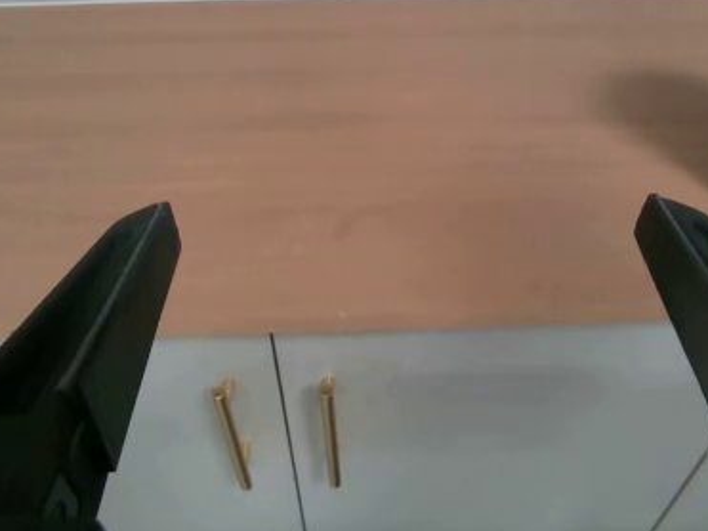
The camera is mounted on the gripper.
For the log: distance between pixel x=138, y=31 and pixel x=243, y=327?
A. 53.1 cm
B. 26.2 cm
A.
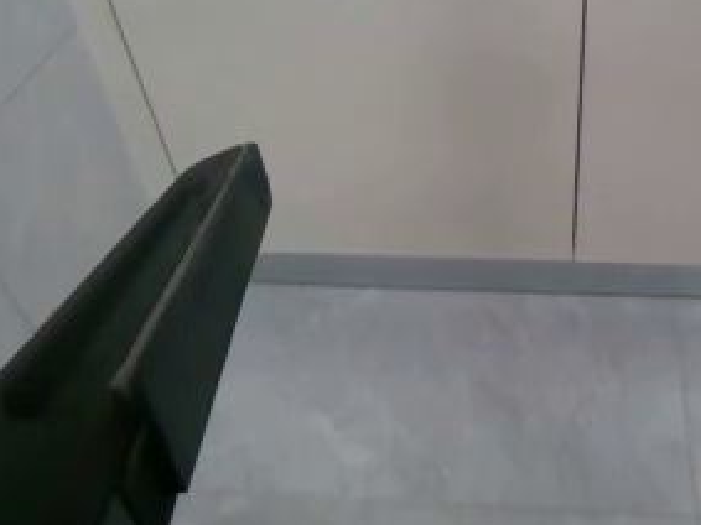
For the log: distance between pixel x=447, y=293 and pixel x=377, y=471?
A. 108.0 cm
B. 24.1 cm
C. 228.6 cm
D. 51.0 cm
B.
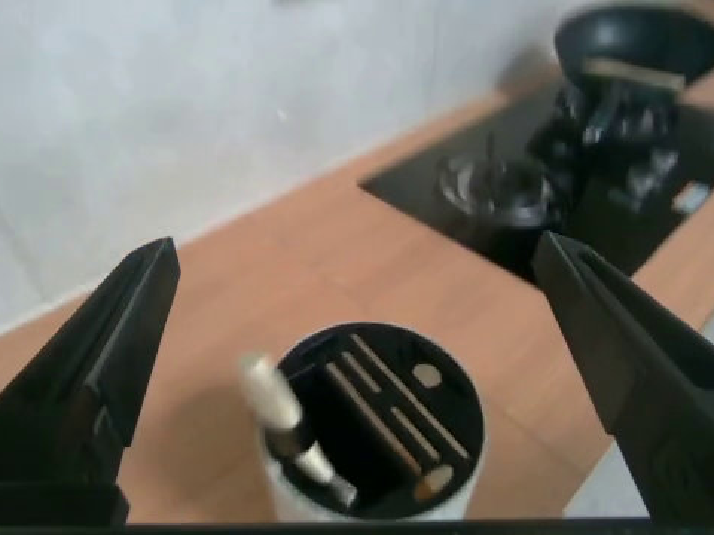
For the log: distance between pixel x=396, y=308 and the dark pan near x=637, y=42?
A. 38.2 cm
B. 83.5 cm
B.
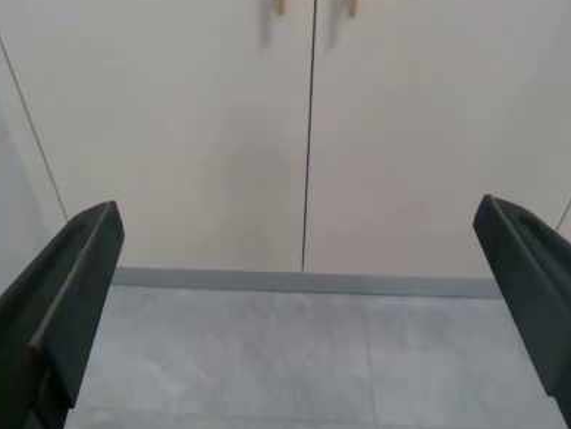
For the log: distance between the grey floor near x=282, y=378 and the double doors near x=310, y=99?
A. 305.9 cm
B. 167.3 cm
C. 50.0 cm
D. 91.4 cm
C.
